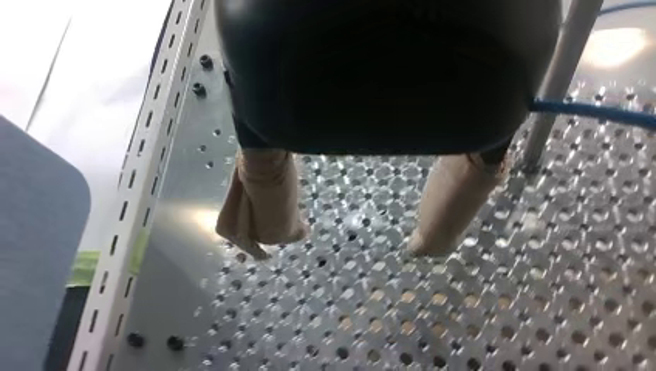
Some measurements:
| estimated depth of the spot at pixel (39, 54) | 83.3 centimeters |
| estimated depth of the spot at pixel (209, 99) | 40.4 centimeters |
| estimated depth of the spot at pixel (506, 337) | 28.6 centimeters |
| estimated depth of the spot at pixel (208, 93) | 40.7 centimeters |
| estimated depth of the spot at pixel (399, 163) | 34.6 centimeters |
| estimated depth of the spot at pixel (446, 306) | 29.9 centimeters |
